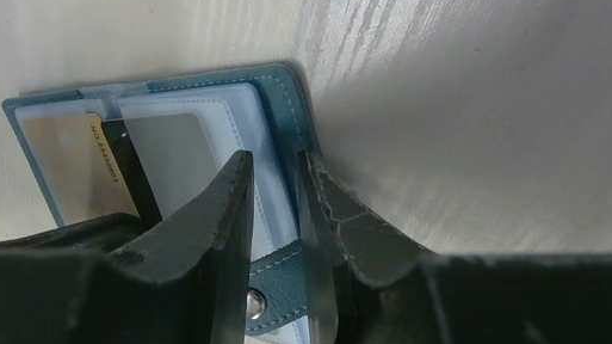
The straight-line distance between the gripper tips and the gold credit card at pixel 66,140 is 10 cm.
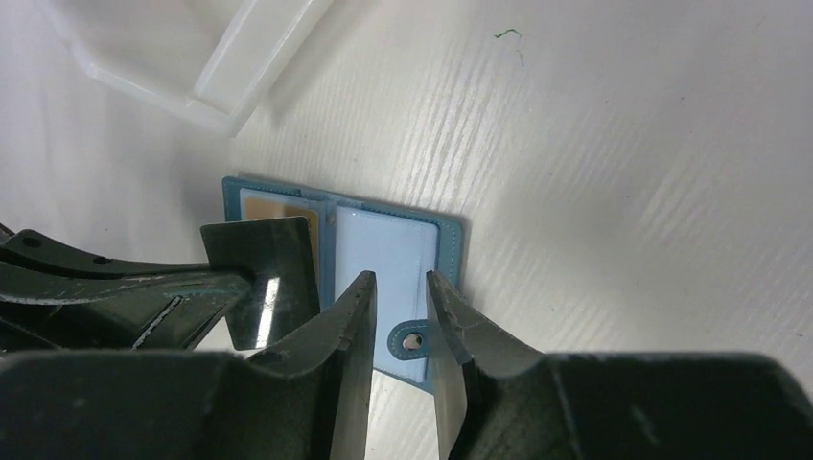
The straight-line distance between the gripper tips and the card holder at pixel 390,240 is 7 cm.
